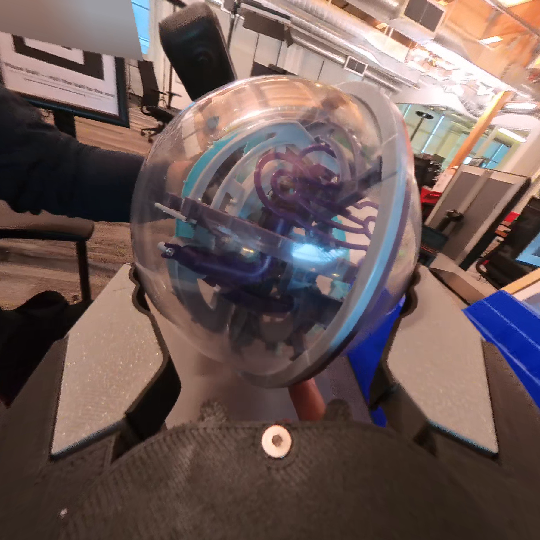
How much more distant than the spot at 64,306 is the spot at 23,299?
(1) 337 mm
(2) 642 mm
(2) 642 mm
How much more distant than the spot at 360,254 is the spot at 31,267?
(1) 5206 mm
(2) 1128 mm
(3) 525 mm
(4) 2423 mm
(2) 1128 mm
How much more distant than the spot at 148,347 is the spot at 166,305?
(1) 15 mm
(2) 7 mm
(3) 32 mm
(3) 32 mm
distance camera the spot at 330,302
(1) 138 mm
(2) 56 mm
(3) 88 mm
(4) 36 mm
(3) 88 mm
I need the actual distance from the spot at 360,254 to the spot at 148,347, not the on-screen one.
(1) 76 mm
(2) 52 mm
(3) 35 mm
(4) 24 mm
(1) 76 mm
